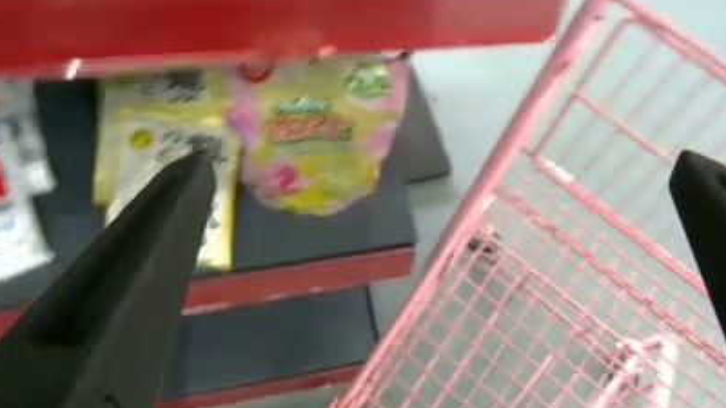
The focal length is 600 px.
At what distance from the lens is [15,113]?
0.634 metres

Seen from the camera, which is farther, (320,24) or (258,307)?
(258,307)

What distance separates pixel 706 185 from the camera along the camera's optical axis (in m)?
0.107

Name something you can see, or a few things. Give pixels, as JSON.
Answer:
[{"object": "pink wire cart", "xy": [668, 338]}]

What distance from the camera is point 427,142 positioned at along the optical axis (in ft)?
4.186

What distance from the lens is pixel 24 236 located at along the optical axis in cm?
60.2

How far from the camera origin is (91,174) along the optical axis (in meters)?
0.652

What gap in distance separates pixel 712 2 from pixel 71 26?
197.1cm

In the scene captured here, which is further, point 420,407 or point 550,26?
point 420,407

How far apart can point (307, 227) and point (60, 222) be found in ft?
0.822

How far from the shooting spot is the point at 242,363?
970mm

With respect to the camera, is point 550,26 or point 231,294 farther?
point 231,294

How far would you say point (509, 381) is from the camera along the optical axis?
3.646ft

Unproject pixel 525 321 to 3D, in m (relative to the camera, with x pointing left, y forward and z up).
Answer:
(-0.320, 1.161, -0.232)

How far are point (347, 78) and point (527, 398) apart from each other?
31.96 inches

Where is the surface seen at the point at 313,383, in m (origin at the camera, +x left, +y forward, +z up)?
(0.081, 0.999, -0.298)

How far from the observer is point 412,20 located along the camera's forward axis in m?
0.288

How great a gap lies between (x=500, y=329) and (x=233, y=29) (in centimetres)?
99.0
